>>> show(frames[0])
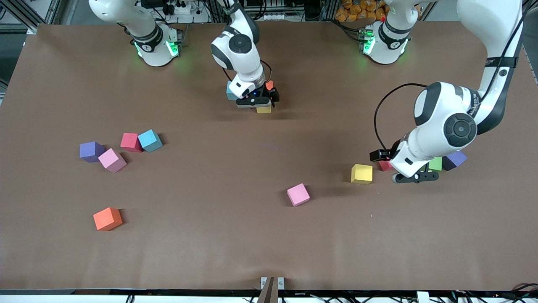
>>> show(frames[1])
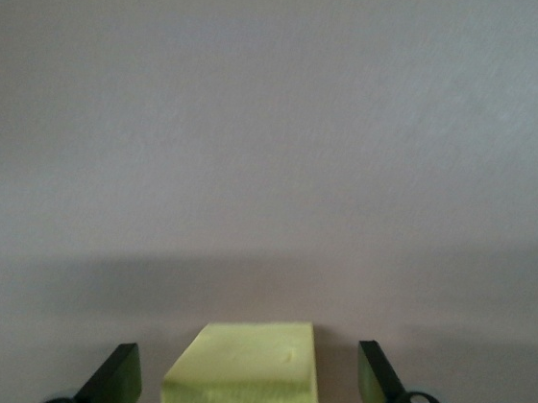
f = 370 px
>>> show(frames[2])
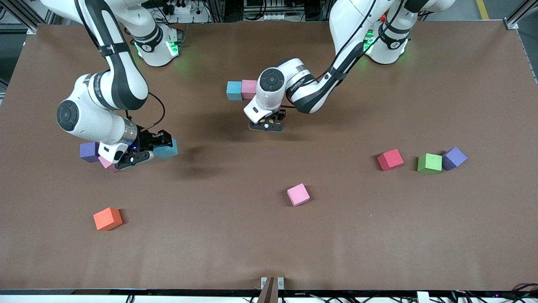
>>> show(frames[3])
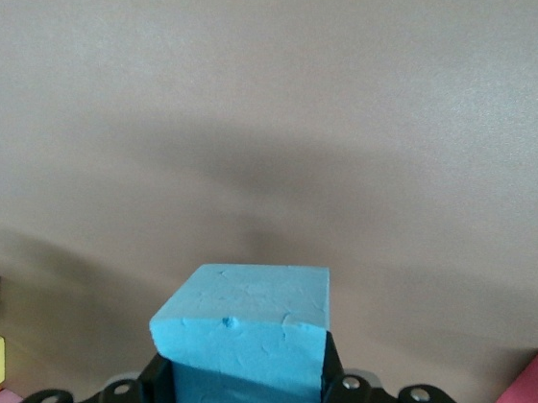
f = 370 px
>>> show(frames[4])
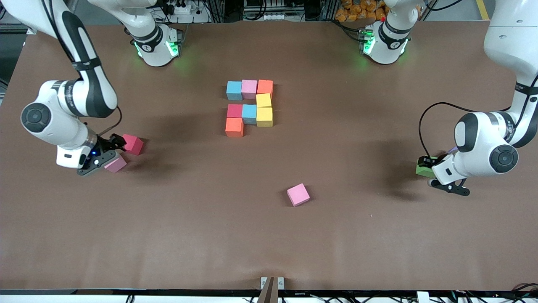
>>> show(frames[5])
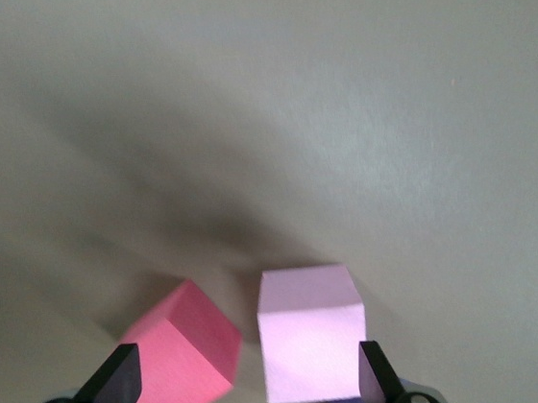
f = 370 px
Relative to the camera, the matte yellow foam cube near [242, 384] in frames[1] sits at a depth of 13.2 centimetres.
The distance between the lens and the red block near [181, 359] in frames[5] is 21.8 centimetres.
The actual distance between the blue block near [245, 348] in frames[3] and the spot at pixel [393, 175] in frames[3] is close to 19.1 centimetres.
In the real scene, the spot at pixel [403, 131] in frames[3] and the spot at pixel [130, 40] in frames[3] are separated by 23.1 centimetres, point to point.
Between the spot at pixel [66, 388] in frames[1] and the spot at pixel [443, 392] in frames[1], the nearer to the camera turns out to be the spot at pixel [443, 392] in frames[1].
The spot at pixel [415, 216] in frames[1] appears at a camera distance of 18.7 centimetres.
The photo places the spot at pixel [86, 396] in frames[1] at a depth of 11.2 centimetres.
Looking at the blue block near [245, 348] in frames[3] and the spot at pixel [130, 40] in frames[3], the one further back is the spot at pixel [130, 40] in frames[3].
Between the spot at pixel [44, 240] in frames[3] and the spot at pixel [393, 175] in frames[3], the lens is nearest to the spot at pixel [393, 175] in frames[3].
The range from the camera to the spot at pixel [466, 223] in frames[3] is 25.9 centimetres.
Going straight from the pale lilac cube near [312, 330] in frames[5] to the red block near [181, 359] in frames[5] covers 7.9 centimetres.
